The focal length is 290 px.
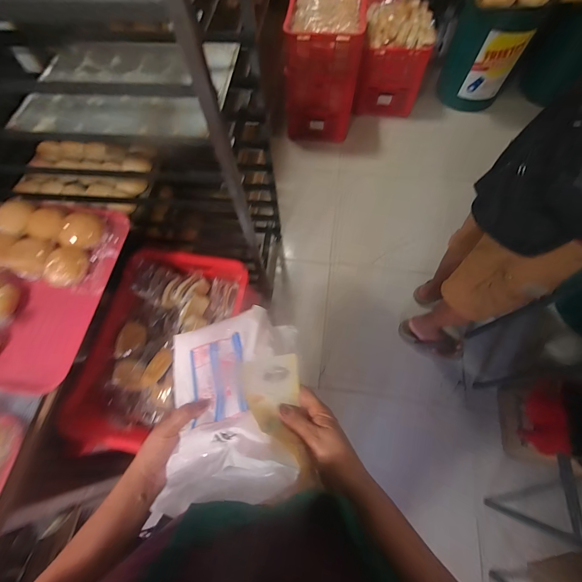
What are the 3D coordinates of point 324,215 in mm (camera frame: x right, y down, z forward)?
(175, -394, 1535)

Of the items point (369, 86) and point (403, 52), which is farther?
point (369, 86)

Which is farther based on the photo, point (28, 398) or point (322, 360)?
point (322, 360)

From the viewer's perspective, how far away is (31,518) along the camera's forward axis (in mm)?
651

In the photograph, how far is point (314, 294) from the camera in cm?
136.5

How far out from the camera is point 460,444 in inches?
43.11

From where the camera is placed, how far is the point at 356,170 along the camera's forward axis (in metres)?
1.649

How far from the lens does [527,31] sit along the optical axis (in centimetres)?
133.5

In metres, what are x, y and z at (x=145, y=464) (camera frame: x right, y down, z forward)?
(-0.183, 0.218, 0.368)

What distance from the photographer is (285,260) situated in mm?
1524

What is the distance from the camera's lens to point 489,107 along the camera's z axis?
5.555 ft

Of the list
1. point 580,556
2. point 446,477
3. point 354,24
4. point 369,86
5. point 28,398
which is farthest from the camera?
point 369,86

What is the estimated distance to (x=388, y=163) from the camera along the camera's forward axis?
5.405 feet

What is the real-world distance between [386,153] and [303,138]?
19.01 inches

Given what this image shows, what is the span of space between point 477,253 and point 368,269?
623mm

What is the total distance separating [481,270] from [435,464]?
2.519ft

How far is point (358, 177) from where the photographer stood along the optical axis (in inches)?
63.62

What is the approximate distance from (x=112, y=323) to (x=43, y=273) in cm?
24.6

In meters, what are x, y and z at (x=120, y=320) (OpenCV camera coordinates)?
(-0.477, 0.083, 0.822)

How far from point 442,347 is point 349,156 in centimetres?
115.3

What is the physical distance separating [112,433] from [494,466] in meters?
1.255

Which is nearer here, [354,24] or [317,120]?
[354,24]

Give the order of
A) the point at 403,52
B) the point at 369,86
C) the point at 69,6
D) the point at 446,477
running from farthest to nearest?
the point at 369,86 → the point at 403,52 → the point at 446,477 → the point at 69,6
